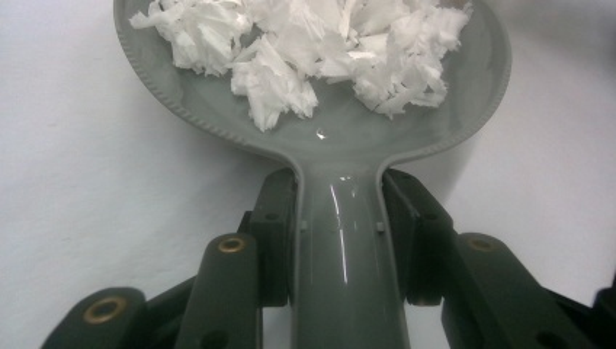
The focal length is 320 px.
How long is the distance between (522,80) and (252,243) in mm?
247

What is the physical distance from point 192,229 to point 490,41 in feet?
0.523

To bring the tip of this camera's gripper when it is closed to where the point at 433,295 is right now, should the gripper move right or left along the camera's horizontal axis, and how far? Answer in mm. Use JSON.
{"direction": "right", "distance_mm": 22}

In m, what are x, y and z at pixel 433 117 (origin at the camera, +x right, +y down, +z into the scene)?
(0.059, -0.027, 0.148)

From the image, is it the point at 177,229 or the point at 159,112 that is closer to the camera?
the point at 177,229

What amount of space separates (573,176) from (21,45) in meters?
0.319

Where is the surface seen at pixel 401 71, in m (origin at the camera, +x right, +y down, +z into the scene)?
(0.041, -0.045, 0.139)

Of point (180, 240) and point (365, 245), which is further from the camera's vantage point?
point (180, 240)

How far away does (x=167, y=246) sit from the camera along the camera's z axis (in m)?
0.130

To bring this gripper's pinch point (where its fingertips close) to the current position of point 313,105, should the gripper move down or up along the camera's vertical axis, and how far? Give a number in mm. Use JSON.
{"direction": "up", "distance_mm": 39}

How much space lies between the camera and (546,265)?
15.8 cm

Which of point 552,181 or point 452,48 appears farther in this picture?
point 552,181

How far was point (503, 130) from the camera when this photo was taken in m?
0.200

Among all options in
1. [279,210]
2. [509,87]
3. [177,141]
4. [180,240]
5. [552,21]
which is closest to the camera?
[279,210]

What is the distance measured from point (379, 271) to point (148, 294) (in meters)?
0.092

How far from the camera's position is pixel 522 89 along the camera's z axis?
0.224 metres

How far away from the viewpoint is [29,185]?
132 mm

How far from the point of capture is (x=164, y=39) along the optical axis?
5.19 inches

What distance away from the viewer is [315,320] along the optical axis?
0.076 meters

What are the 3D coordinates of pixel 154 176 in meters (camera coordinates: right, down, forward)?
(-0.071, 0.001, 0.145)

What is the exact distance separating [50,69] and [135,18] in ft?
0.271

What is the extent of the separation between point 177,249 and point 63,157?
68mm

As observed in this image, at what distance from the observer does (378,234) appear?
0.088 metres

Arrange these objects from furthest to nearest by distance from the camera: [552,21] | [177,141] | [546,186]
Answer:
[552,21] > [546,186] > [177,141]

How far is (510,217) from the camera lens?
0.169 metres

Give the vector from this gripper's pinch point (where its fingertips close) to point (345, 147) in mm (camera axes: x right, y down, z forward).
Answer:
(7, -19, 25)

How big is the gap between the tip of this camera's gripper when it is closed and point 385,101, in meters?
0.057
